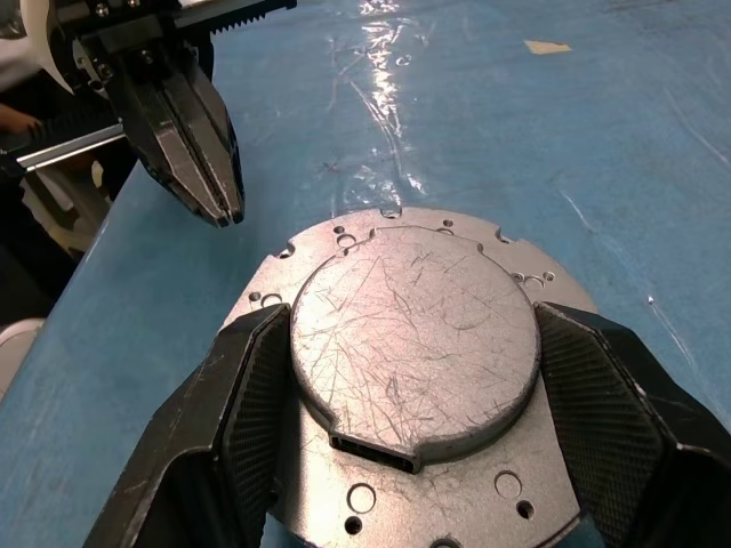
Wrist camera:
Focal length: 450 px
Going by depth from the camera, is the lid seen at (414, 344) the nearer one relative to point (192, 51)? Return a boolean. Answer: true
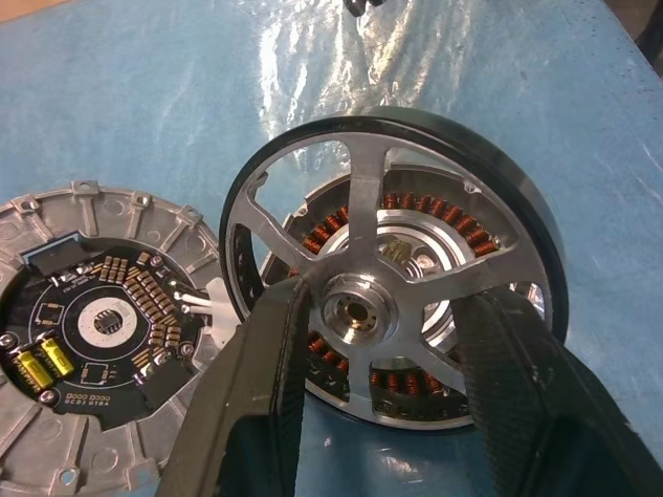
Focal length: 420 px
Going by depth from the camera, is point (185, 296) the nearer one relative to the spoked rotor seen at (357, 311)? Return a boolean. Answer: false
